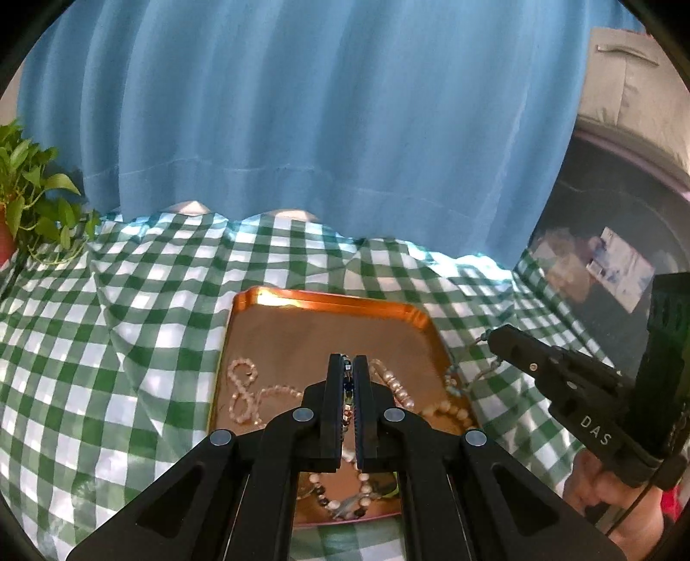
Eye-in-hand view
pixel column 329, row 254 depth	43 cm
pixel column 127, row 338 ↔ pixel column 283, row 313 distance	19 cm
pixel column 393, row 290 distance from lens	40 cm
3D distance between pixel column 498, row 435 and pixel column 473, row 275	37 cm
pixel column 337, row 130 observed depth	38 cm
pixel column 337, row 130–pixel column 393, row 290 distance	28 cm
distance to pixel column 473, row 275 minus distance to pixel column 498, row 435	30 cm
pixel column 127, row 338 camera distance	21 cm
